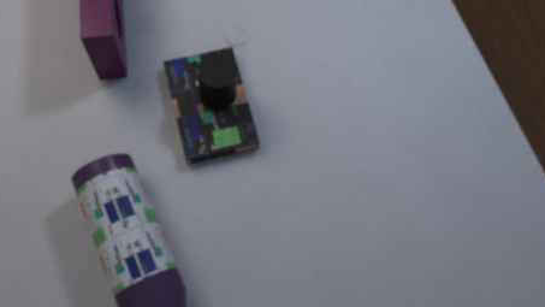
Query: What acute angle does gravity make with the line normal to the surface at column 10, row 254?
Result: 0°
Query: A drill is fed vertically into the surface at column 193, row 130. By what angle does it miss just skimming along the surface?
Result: 90°
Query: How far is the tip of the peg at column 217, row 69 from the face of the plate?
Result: 54 millimetres
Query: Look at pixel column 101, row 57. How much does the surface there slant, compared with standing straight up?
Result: 0°
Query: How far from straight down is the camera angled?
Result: 20°
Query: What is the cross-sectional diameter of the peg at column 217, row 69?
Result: 38 millimetres
